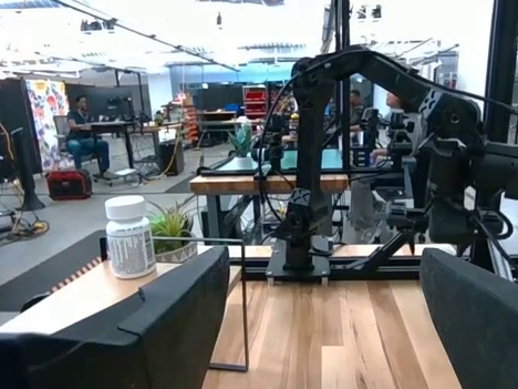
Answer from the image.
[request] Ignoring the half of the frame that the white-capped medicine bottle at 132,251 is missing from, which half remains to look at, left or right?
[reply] left
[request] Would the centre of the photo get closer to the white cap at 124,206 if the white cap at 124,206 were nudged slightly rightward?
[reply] yes
